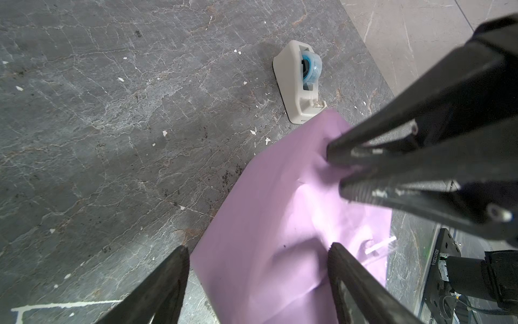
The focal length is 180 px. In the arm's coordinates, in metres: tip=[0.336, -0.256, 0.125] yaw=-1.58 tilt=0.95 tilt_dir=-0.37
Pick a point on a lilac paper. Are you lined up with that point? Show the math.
Lilac paper: at (259, 255)
Going straight down, the gripper lands at: (257, 258)
Gap right in the image ≈ -0.006 m
Gap up in the image ≈ 0.002 m
Image right, in the arm's axes = (cos(yaw), sin(yaw)) = (cos(-1.58), sin(-1.58)) = (-0.009, -1.000)
Image up, in the arm's axes = (-sin(yaw), cos(yaw)) = (1.000, -0.009)
Move = gap right × image right + gap up × image up = -0.006 × (-0.009, -1.000) + 0.002 × (1.000, -0.009) = (0.002, 0.006) m
New position = tip + move = (0.336, -0.256) + (0.002, 0.006) = (0.338, -0.250) m
Distance to move = √(0.002² + 0.006²) = 0.006 m
Lined up (within 0.02 m)? 0.006 < 0.02, so yes
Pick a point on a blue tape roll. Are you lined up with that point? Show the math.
Blue tape roll: at (310, 56)
Going straight down, the gripper lands at: (257, 258)
Gap right in the image ≈ 0.114 m
Gap up in the image ≈ 0.242 m
Image right, in the arm's axes = (cos(yaw), sin(yaw)) = (cos(-1.58), sin(-1.58)) = (-0.009, -1.000)
Image up, in the arm's axes = (-sin(yaw), cos(yaw)) = (1.000, -0.009)
Move = gap right × image right + gap up × image up = 0.114 × (-0.009, -1.000) + 0.242 × (1.000, -0.009) = (0.241, -0.116) m
New position = tip + move = (0.336, -0.256) + (0.241, -0.116) = (0.577, -0.372) m
Distance to move = √(0.241² + (-0.116)²) = 0.267 m
Lined up (within 0.02 m)? 0.267 ≥ 0.02, so no
